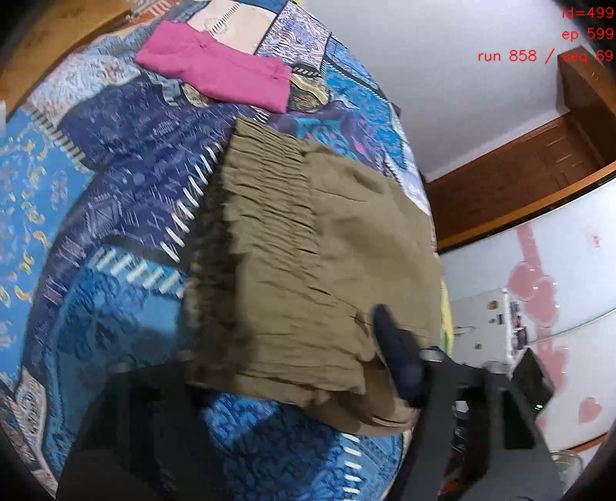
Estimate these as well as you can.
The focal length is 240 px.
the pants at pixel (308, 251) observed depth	0.138 m
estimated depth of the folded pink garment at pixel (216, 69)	0.265 m
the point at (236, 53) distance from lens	0.308 m
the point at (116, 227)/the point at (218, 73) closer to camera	The point at (116, 227)
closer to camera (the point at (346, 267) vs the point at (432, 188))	The point at (346, 267)
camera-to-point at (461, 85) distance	1.176 m
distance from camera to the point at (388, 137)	0.486 m
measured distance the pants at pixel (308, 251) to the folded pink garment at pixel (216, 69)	0.335 m
